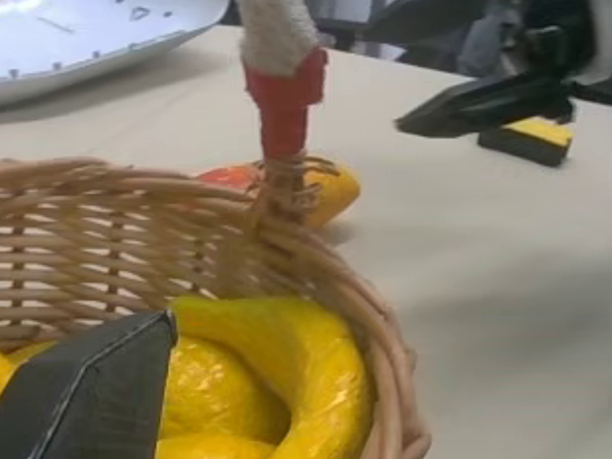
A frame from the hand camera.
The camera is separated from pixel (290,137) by 243 millimetres.
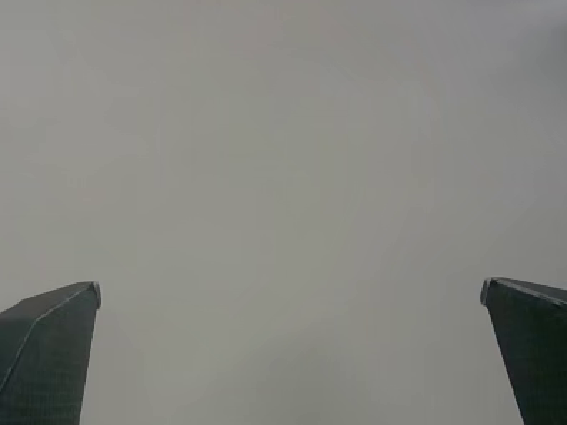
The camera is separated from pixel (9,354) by 64 millimetres.
